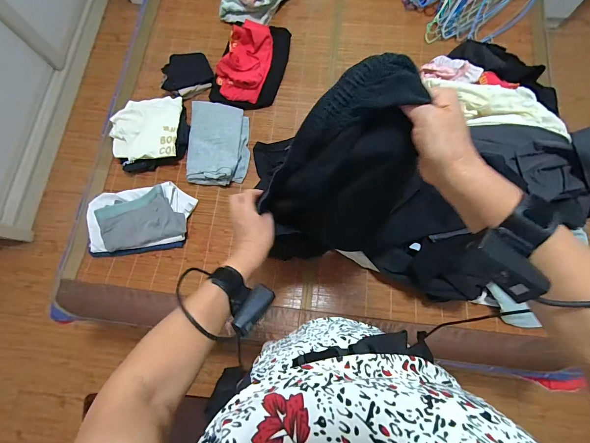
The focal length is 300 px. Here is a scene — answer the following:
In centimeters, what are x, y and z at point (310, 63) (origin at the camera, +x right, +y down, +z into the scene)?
(5.7, -56.7, 107.2)

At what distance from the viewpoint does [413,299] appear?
0.854m

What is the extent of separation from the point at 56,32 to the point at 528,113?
2078 millimetres

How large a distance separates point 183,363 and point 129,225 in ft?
2.128

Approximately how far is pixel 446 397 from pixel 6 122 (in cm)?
209.5

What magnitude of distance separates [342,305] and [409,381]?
61.9 cm

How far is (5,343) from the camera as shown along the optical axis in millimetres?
1273

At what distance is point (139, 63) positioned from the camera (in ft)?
3.693

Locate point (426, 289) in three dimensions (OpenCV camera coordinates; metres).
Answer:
(0.346, 0.179, 0.790)

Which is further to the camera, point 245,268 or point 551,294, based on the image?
point 245,268

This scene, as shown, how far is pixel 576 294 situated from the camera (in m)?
0.255

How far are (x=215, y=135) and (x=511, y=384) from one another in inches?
60.62

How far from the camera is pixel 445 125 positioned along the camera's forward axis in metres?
0.280

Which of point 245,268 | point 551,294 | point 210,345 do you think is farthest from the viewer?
point 245,268

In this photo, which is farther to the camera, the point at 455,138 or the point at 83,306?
the point at 83,306

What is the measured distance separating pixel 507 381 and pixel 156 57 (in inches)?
75.69

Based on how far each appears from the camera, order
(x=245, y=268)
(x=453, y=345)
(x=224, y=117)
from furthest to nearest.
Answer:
(x=224, y=117) > (x=453, y=345) > (x=245, y=268)

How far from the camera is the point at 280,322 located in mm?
854

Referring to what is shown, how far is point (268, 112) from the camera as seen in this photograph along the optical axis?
1020 mm

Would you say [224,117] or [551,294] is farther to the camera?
[224,117]

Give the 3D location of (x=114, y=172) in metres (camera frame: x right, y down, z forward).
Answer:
(-0.591, -0.159, 0.978)

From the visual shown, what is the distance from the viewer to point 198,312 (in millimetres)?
378

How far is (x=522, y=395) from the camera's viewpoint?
1231 mm
